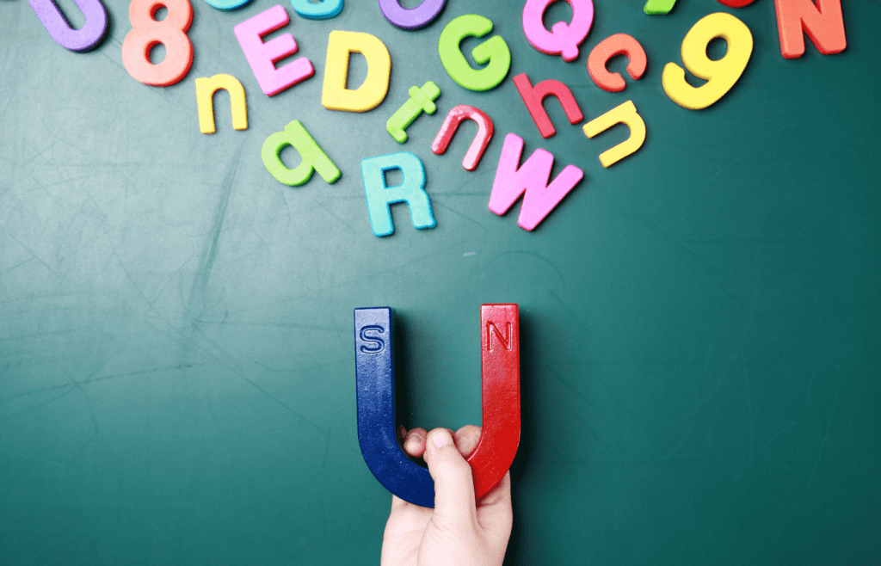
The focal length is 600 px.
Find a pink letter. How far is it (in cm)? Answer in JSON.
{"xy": [529, 183], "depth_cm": 30.8}
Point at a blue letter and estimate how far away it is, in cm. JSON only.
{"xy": [396, 193], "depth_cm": 31.0}
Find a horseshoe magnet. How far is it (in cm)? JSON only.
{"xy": [490, 403], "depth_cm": 27.6}
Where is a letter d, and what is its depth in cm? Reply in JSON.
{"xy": [341, 72], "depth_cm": 31.2}
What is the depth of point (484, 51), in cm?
30.9
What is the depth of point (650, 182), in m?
0.311
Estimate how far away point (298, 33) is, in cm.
31.8
